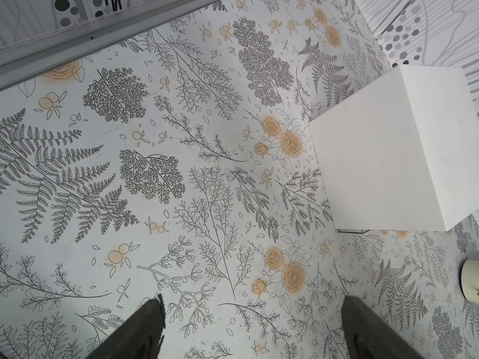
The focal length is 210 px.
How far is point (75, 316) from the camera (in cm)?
19.6
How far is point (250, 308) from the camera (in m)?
0.27
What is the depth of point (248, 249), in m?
0.28
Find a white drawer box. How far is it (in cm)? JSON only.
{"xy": [402, 150], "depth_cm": 23.1}
